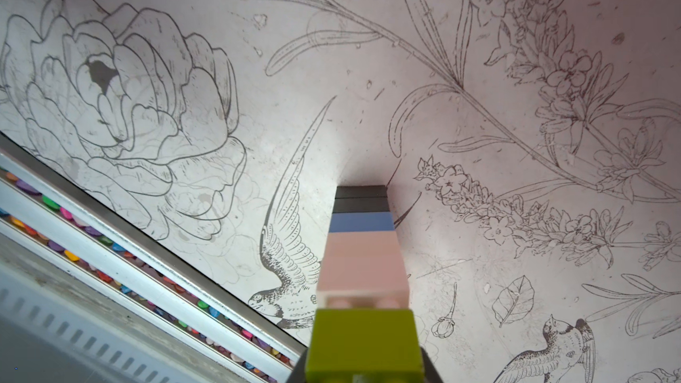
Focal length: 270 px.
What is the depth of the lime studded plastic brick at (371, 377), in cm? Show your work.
Actual size ≈ 2.9 cm
Edge pixels: (305, 376), (422, 378)
Size in the image = sqrt((422 - 305)^2 + (378 - 376)^2) = 117 px
Depth = focal length * actual size / size in the image = 270 * 2.9 / 117 = 6.7 cm
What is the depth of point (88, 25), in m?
0.139
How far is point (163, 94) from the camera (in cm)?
15.2
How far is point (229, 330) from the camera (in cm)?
22.1
